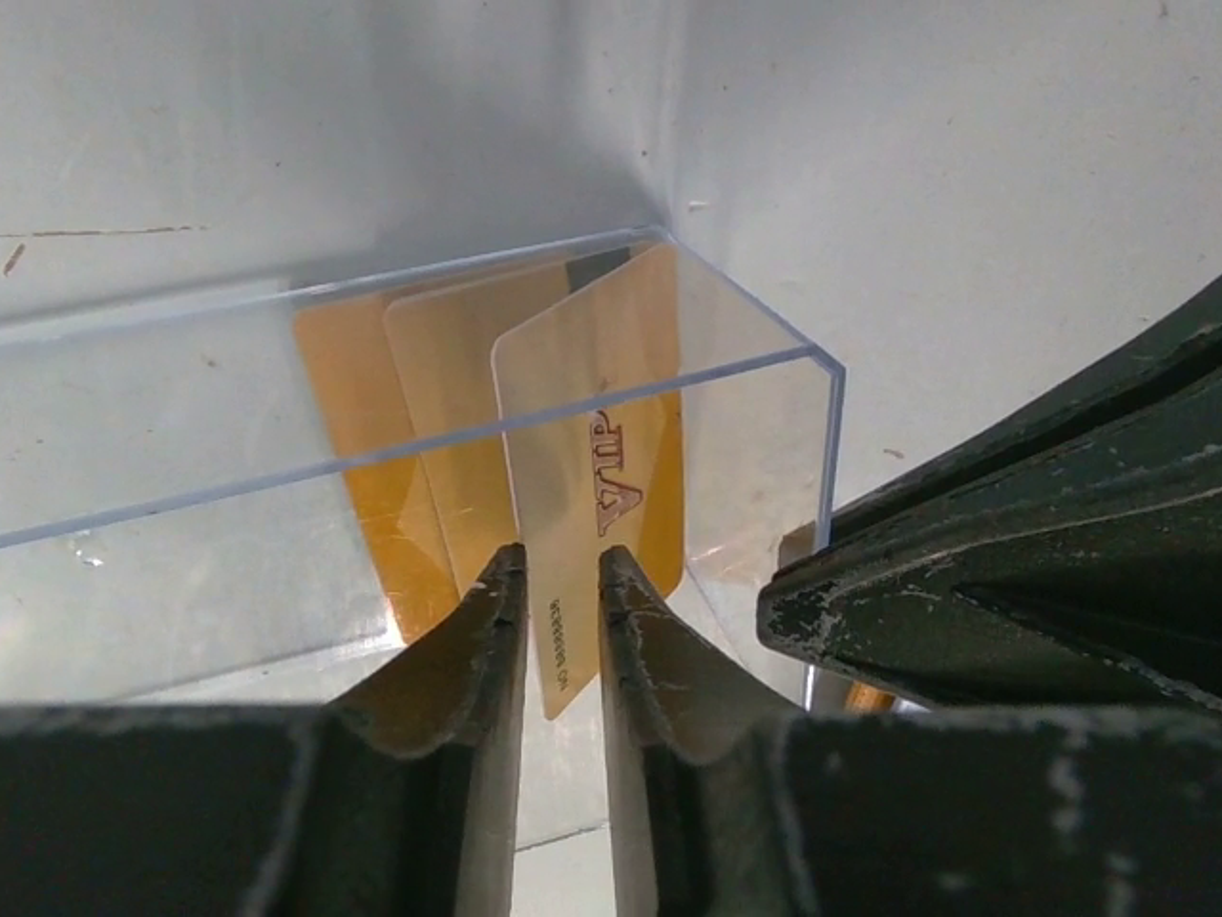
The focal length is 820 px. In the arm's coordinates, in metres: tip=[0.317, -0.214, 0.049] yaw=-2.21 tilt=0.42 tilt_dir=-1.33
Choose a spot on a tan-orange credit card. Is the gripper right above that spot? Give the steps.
Tan-orange credit card: at (596, 463)
Spot straight below the gripper: (547, 518)
Error right in the picture ≈ 0.011 m
Error up in the picture ≈ 0.008 m
Picture right, in the arm's axes = (cos(yaw), sin(yaw)) = (cos(-2.21), sin(-2.21)) = (-0.597, -0.803)
Picture up, in the arm's axes = (-sin(yaw), cos(yaw)) = (0.803, -0.597)
Move = error right · picture right + error up · picture up = 0.011 · (-0.597, -0.803) + 0.008 · (0.803, -0.597) = (0.000, -0.014) m
New position = tip + move = (0.317, -0.214) + (0.000, -0.014) = (0.317, -0.228) m
Distance to move = √(0.000² + (-0.014)²) = 0.014 m
Lined up (within 0.02 m)? 0.014 < 0.02, so yes
